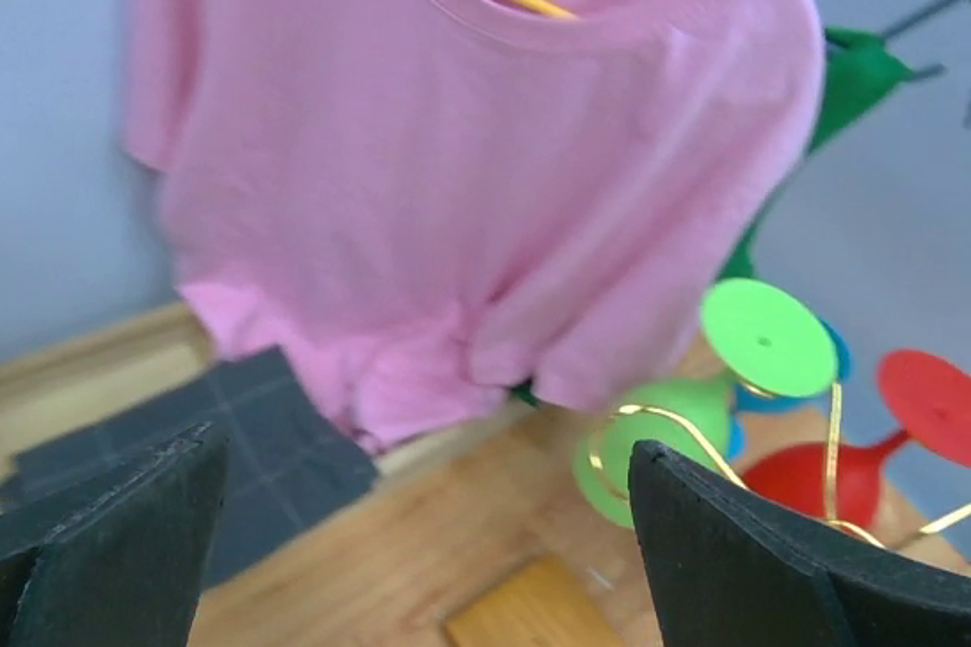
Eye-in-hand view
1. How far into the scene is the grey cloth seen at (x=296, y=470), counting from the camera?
roughly 54.9 cm
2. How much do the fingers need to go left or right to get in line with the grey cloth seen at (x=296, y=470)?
10.7 cm left
